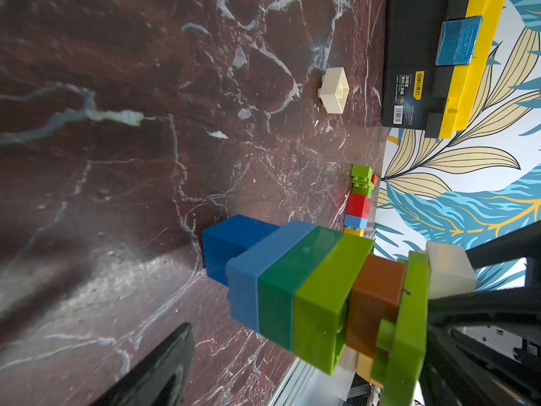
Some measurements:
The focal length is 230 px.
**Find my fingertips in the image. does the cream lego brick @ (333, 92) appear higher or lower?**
Higher.

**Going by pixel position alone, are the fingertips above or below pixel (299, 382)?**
Above.

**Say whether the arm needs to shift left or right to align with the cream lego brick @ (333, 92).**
Right.

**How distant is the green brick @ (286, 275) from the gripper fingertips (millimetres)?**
Approx. 22 millimetres.

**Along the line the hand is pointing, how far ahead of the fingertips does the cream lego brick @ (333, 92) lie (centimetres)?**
Approx. 20.0 centimetres.

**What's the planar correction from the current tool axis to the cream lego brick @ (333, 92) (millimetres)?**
Right by 33 millimetres, up by 77 millimetres.

